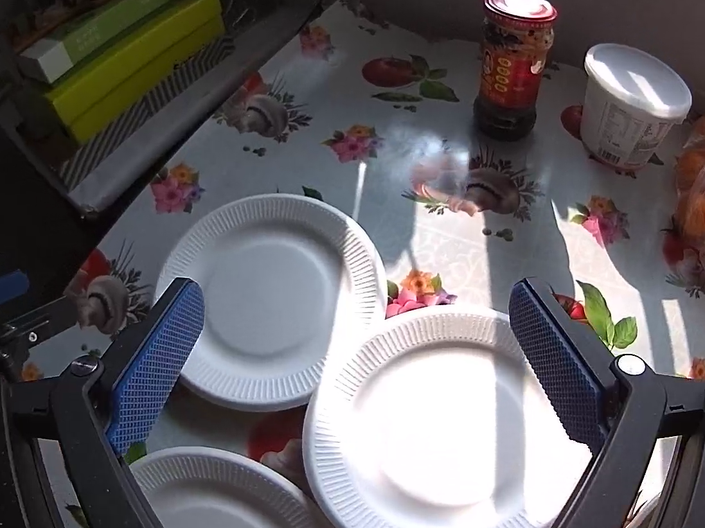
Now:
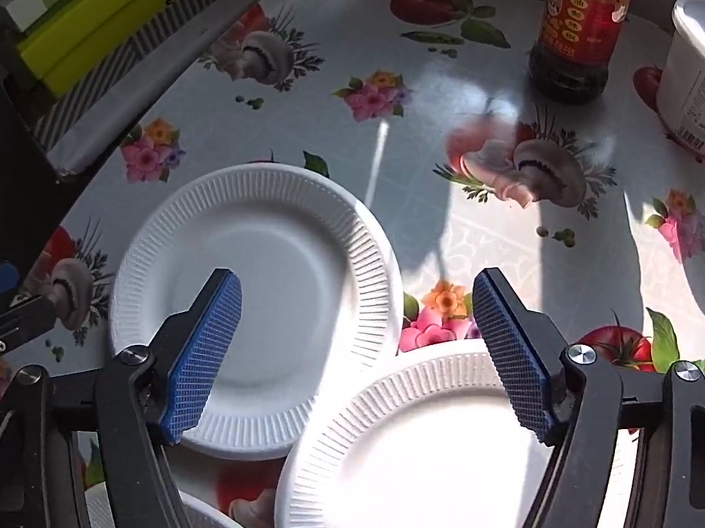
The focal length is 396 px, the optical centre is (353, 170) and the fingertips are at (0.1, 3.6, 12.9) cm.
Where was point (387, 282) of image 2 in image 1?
[374, 272]
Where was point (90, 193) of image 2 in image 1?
[123, 223]
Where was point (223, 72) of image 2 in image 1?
[232, 127]
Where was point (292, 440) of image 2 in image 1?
[312, 389]
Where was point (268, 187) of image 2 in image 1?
[277, 211]
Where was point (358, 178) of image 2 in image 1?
[346, 202]
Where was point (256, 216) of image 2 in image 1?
[268, 233]
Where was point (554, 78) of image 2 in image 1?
[492, 121]
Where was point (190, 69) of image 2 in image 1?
[205, 124]
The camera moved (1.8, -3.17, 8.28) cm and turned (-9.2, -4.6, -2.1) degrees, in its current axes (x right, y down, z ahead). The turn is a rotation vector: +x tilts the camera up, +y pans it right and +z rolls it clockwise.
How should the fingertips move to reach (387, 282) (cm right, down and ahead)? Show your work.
Same point in image 1: (374, 272)
Lens distortion: small
Corrected for the turn = (374, 272) rotated by (9.2, 4.6, 2.1) degrees = (403, 208)
Disparity in y = 208 - 282 = -74 px
Pixels from centre = 208 - 170 = 38 px
Depth = (focal length * move down - pixels from centre * move ahead) / disparity = (396 * (-3.17) - 38 * 8.28) / (-74) = (-1255.32 - 314.64) / (-74) = -1569.96 / (-74) = 21.2 cm
Right of the camera ~ 1.8 cm
Down from the camera ~ 6.1 cm
Offset = (right, down, depth) - fingertips = (1.8, 6.1, 21.2) - (0.1, 3.6, 12.9) = (1.7, 2.5, 8.3) cm
Would the fingertips close on that exact spot? no
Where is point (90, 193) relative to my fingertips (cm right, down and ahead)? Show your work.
Same point in image 1: (123, 223)
Lens distortion: too large to triangulate
Estimated depth ~ 26.1 cm
Right of the camera ~ -20.6 cm
Down from the camera ~ 1.8 cm
Offset = (right, down, depth) - fingertips = (-20.6, 1.8, 26.1) - (0.1, 3.6, 12.9) = (-20.7, -1.8, 13.2) cm
Would the fingertips close on that exact spot? no
